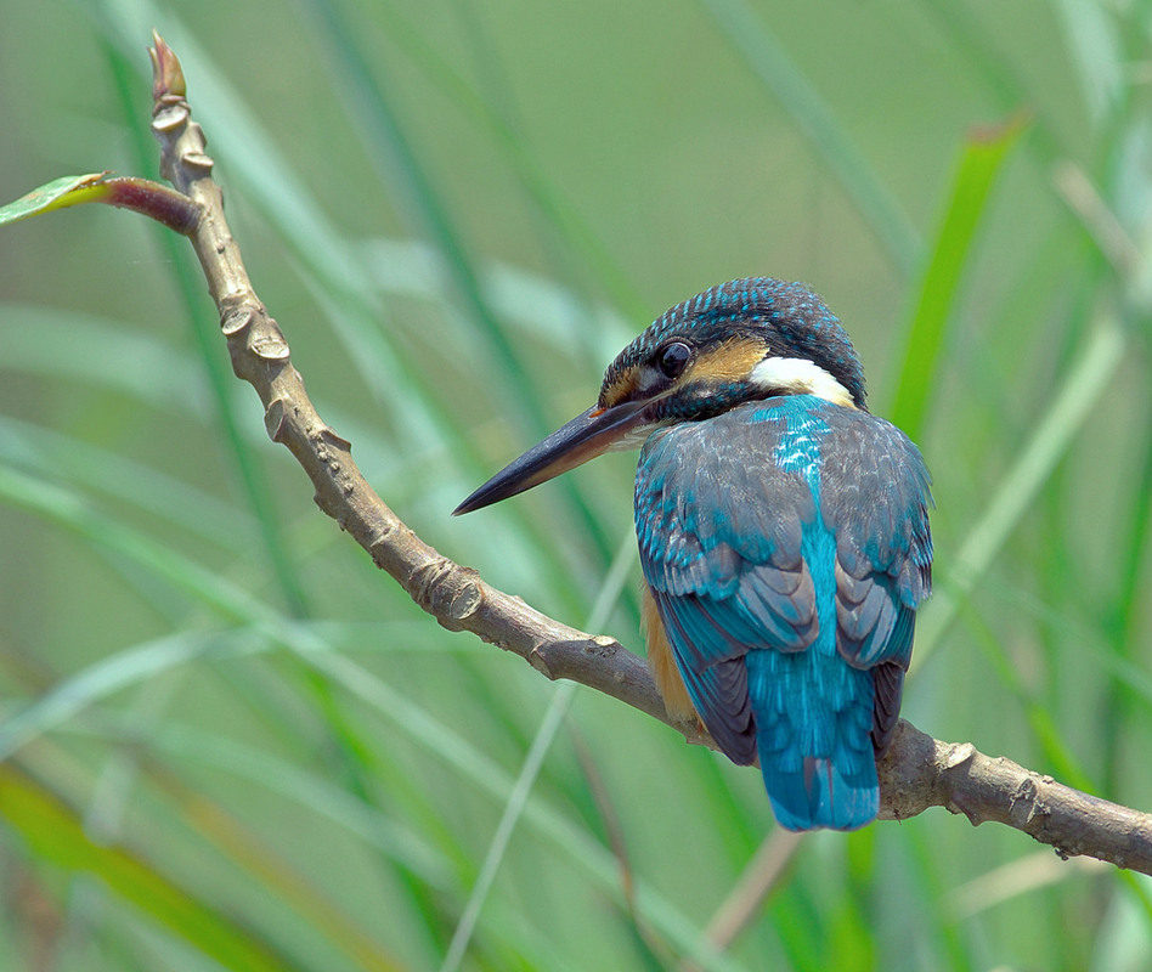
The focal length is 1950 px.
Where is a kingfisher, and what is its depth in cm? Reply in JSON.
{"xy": [762, 535], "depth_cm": 39.1}
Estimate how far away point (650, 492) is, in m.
0.413
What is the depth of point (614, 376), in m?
0.452
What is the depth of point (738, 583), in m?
0.386
